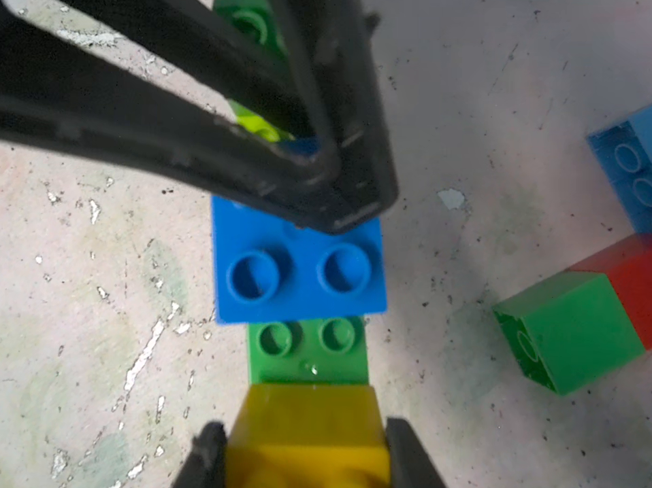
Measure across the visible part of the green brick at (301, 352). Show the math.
Actual span ≈ 2.6 cm
Edge pixels: (249, 355), (366, 350)
Apparent span = √((366 - 249)² + (355 - 350)²) = 117 px
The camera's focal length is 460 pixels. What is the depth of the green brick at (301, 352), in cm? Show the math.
Distance from the camera = focal length × actual span / apparent span = 460 × 2.6 / 117 = 10.2 cm
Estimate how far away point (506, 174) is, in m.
0.227
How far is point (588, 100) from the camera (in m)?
0.232
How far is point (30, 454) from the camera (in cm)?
21.0
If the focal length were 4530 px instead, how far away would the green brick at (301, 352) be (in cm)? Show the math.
Distance from the camera = focal length × actual span / apparent span = 4530 × 2.6 / 117 = 100.7 cm
